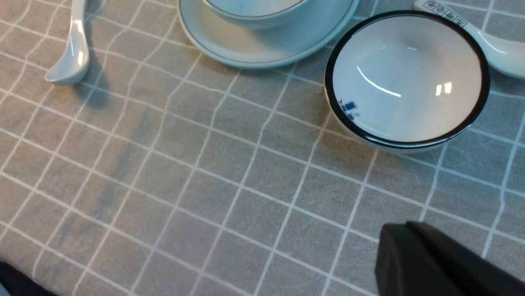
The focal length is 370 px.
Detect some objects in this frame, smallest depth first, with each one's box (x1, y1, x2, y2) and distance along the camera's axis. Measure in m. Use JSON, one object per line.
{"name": "white ceramic spoon", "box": [413, 0, 525, 79], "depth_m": 0.306}
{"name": "light blue bowl", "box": [202, 0, 313, 30], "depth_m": 0.317}
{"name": "light blue plate", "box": [178, 0, 359, 69], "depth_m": 0.360}
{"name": "white ceramic spoon", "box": [45, 0, 89, 85], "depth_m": 0.391}

